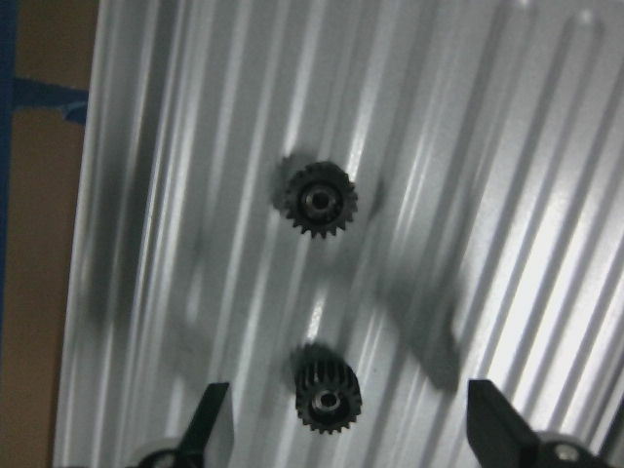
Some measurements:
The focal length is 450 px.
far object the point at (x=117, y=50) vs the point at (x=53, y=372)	the point at (x=53, y=372)
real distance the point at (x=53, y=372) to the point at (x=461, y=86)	16.3 centimetres
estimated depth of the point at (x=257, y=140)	13.7 centimetres
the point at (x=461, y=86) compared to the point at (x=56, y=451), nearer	the point at (x=461, y=86)
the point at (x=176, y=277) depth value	14.7 centimetres
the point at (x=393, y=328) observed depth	15.2 centimetres
